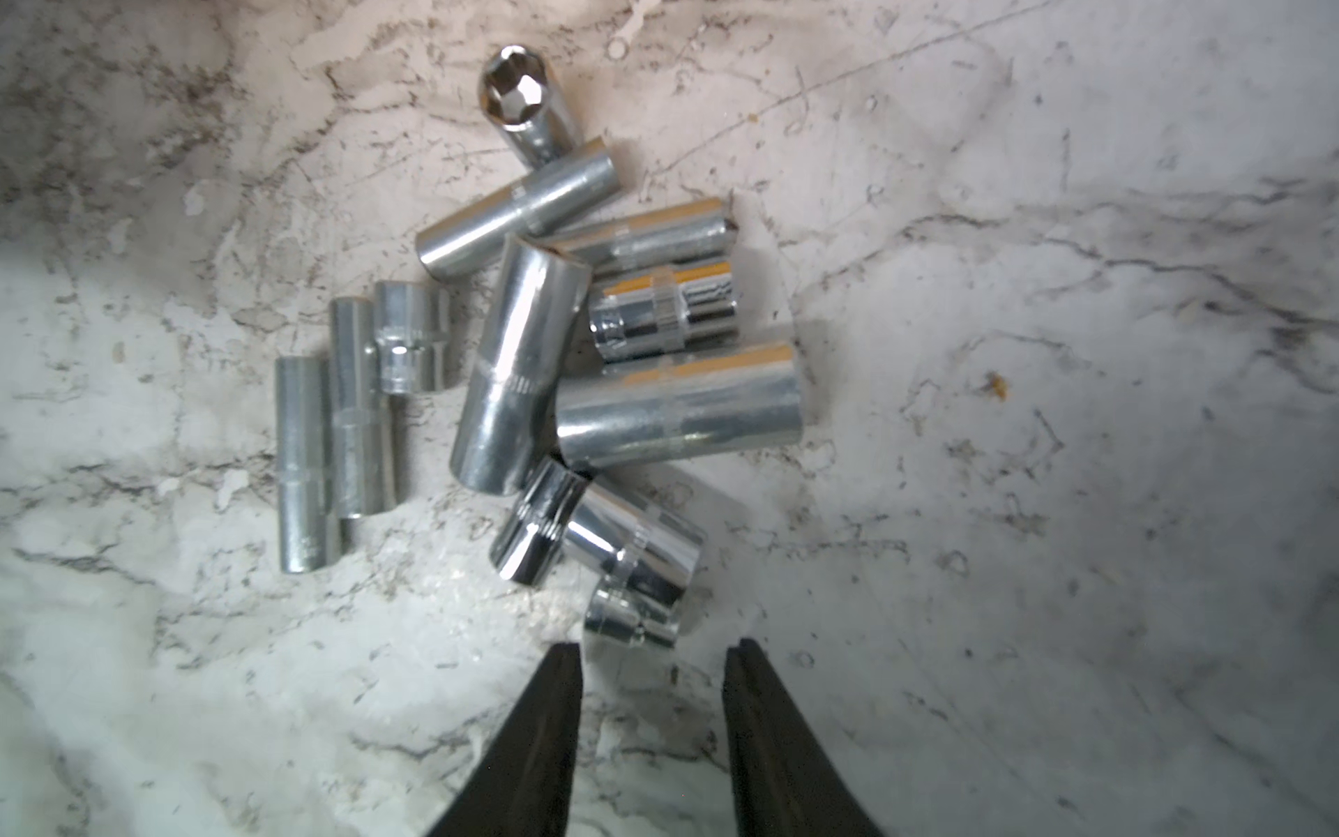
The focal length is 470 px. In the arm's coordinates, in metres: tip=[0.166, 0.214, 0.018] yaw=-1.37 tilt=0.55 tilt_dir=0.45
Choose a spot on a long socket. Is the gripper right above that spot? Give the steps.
Long socket: pixel (565, 190)
Where the gripper would land: (663, 655)
Error right in the image ≈ -0.022 m
Error up in the image ≈ 0.096 m
Image right, in the arm's axes = (cos(yaw), sin(yaw)) = (cos(-1.37), sin(-1.37)) = (0.199, -0.980)
Image up, in the arm's axes = (-sin(yaw), cos(yaw)) = (0.980, 0.199)
Move = error right · image right + error up · image up = -0.022 · (0.199, -0.980) + 0.096 · (0.980, 0.199) = (0.090, 0.041) m
New position = tip + move = (0.166, 0.214) + (0.090, 0.041) = (0.256, 0.255) m
Length of the move = √(0.090² + 0.041²) = 0.099 m
Lined up (within 0.02 m)? 0.099 ≥ 0.02, so no
